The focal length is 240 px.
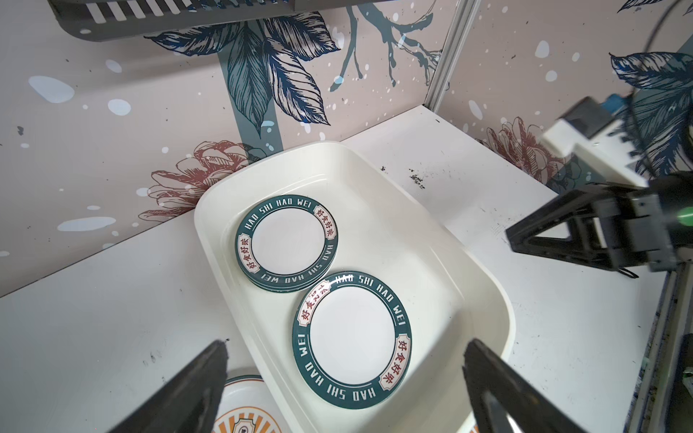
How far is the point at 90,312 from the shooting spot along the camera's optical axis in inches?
14.44

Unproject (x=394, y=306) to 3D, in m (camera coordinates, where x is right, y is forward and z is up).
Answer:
(0.082, 0.398, -0.146)

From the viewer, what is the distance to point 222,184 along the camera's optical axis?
1.384 feet

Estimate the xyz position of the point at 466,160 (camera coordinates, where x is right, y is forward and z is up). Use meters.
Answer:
(0.336, 0.671, 0.131)

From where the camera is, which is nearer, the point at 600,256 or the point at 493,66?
the point at 600,256

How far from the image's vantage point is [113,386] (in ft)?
1.048

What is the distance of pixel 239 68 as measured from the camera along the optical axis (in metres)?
0.415

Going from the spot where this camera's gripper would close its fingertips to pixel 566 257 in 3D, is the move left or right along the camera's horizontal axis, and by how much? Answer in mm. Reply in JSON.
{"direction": "right", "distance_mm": 222}

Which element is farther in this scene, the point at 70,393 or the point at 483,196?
the point at 483,196

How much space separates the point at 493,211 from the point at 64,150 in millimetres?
771

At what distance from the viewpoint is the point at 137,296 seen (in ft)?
1.269

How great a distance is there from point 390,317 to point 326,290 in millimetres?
112

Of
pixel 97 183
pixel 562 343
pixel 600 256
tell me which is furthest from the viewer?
pixel 562 343

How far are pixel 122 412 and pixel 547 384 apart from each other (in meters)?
0.591

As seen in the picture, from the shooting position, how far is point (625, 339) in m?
0.423

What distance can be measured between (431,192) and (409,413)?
0.414 metres

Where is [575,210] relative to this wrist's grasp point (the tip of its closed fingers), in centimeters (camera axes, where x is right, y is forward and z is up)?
(21.8, 13.5, 5.1)

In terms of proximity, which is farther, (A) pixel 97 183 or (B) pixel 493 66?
(B) pixel 493 66

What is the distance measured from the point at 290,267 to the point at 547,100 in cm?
72.5

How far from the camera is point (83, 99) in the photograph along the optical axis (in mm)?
315

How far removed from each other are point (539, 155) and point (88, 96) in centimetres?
95.1

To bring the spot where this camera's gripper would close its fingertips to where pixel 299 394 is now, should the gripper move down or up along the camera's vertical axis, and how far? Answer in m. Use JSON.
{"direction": "down", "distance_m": 0.180}

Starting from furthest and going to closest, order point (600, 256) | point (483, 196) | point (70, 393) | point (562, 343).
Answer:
1. point (483, 196)
2. point (562, 343)
3. point (70, 393)
4. point (600, 256)

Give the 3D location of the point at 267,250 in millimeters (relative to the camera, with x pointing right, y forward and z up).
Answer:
(-137, 432, -65)

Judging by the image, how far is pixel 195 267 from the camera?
1.389 feet

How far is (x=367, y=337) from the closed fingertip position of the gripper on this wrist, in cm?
31.4

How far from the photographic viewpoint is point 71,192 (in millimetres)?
364
